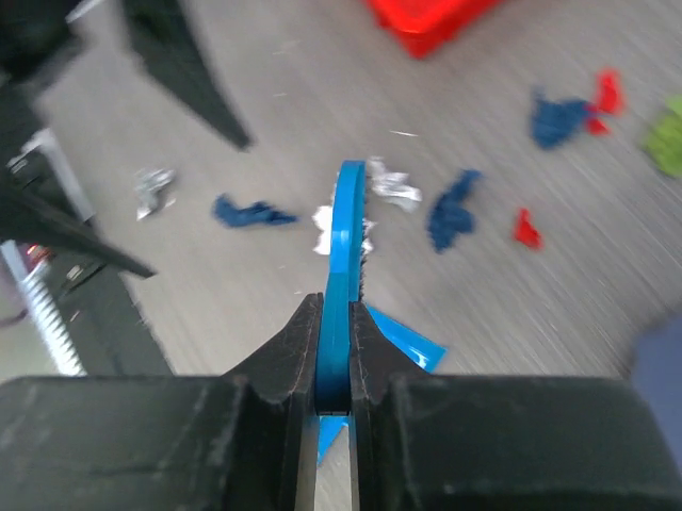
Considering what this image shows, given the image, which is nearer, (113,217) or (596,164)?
(596,164)

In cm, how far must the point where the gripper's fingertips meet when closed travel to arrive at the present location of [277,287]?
33.0

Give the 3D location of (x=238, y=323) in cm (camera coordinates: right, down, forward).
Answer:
(-11.9, 7.7, 47.4)

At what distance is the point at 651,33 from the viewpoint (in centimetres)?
43.2

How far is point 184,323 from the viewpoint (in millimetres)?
487

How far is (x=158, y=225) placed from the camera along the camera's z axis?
1.676 feet

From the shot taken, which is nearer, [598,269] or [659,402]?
[659,402]

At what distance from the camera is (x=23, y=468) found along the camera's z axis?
0.030 meters

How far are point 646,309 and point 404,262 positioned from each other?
23.7 centimetres

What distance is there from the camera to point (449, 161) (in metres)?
0.454

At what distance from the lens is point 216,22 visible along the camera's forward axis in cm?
53.4

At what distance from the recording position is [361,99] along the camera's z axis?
483mm

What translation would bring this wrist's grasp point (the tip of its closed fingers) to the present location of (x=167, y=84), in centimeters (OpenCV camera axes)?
(-8.4, -10.2, 5.6)

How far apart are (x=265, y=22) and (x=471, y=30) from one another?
251 millimetres

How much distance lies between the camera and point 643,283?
0.402 metres

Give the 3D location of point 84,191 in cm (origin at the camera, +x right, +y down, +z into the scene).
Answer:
(-33.5, -8.3, 53.8)

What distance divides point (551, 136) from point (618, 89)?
86 mm

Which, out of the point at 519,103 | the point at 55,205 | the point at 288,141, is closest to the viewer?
the point at 519,103

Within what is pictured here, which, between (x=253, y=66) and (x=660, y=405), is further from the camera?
(x=253, y=66)

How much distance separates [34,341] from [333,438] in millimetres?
397

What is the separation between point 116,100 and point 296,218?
0.310 m

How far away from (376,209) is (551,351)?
229 mm

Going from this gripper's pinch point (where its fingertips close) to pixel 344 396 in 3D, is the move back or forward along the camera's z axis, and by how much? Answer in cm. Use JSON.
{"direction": "back", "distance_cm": 4.7}

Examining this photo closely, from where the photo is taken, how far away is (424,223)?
0.450 metres

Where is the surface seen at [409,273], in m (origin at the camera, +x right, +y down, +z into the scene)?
(0.071, 0.019, 0.446)

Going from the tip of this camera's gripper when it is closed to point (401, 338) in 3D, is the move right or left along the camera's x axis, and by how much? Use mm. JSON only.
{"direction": "right", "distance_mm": 64}

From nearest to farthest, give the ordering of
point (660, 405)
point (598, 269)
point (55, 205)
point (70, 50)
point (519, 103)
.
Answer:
point (70, 50) → point (660, 405) → point (598, 269) → point (519, 103) → point (55, 205)
